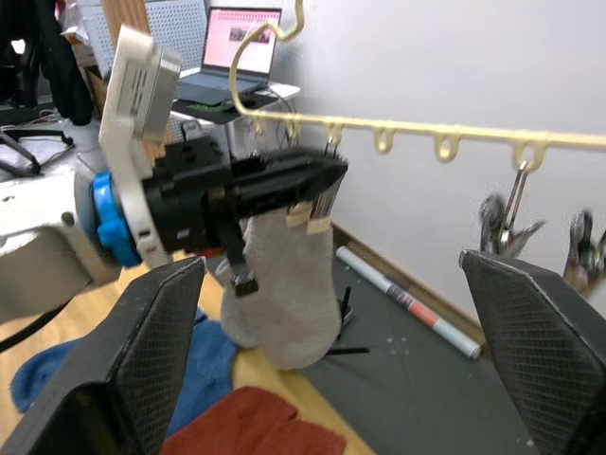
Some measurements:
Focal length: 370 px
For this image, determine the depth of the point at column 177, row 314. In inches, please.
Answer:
Looks like 3.2 in.
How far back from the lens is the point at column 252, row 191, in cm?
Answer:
Estimated at 19.9 cm.
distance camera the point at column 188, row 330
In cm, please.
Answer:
Roughly 9.0 cm.
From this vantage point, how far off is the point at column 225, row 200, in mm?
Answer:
193 mm or so.
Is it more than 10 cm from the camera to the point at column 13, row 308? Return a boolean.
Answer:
true
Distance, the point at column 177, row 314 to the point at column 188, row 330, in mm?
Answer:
roughly 10 mm
